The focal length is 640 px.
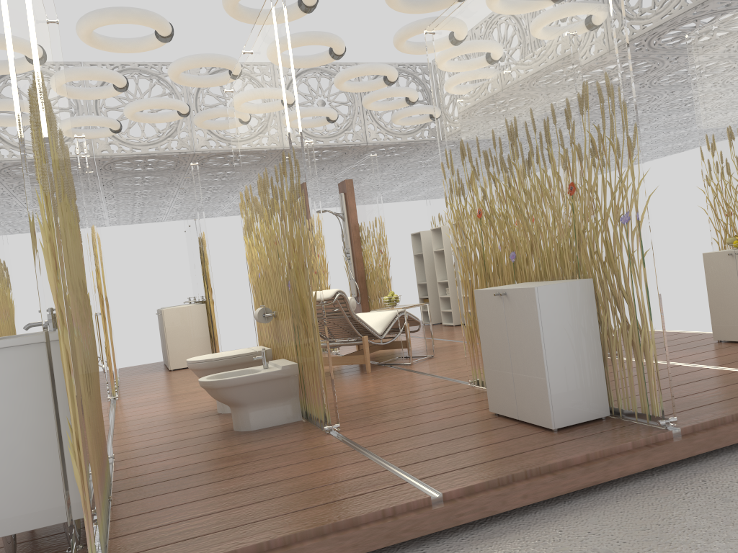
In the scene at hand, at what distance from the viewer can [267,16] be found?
151 inches

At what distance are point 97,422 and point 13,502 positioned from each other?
17.8 inches

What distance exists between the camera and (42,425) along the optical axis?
2345 mm

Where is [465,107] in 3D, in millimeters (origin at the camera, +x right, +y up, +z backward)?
(642, 1120, -4234)

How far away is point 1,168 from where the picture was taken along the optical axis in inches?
312

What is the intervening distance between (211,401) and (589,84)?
388 centimetres

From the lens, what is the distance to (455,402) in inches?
163

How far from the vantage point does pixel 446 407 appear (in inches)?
158

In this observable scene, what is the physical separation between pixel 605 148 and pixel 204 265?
601cm

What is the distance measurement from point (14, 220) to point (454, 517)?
1221 centimetres

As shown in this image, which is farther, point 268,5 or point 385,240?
point 385,240

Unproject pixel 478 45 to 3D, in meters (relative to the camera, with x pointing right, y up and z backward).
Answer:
(0.69, 1.45, -4.01)

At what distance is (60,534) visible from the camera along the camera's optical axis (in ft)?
8.53

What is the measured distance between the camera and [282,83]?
3.73 metres

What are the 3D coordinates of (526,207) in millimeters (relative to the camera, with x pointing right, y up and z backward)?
(923, 408, -3747)

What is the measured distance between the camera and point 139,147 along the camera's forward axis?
8.24 metres

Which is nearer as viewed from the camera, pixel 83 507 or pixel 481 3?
pixel 83 507

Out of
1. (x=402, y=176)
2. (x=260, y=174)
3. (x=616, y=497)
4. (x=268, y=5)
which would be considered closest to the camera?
(x=616, y=497)

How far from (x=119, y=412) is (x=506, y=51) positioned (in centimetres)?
419

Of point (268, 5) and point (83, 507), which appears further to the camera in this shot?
point (268, 5)

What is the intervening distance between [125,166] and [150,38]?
151 inches

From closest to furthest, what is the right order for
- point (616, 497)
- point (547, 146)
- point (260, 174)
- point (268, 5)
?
point (616, 497) → point (547, 146) → point (268, 5) → point (260, 174)

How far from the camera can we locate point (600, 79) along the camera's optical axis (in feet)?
10.1
